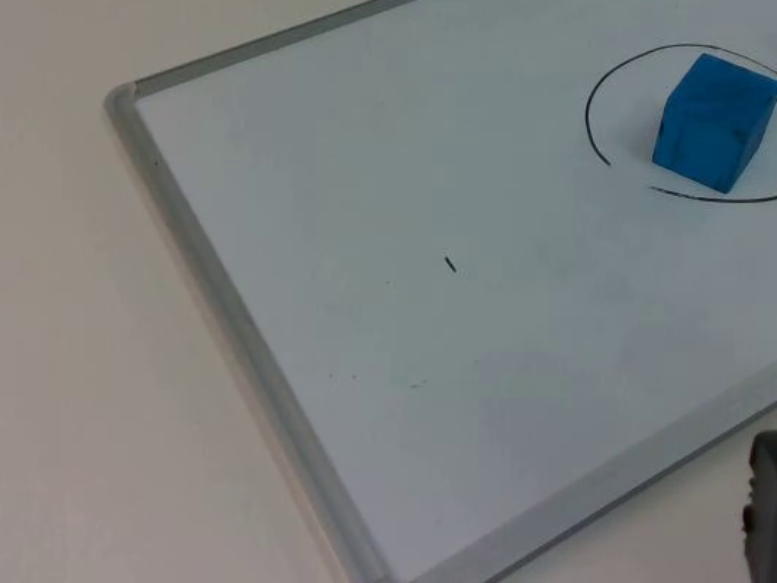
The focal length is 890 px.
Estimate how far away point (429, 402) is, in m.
0.431
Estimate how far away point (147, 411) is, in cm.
43.1
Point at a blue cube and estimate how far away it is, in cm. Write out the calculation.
Pixel: (716, 122)
Edges: (690, 179), (736, 64)
Apparent size = √((736 - 690)² + (179 - 64)²) = 124 px
Physical size ≈ 6.8 cm
Depth = focal length · physical size / apparent size = 890 · 6.8 / 124 = 48.8 cm
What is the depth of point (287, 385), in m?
0.439
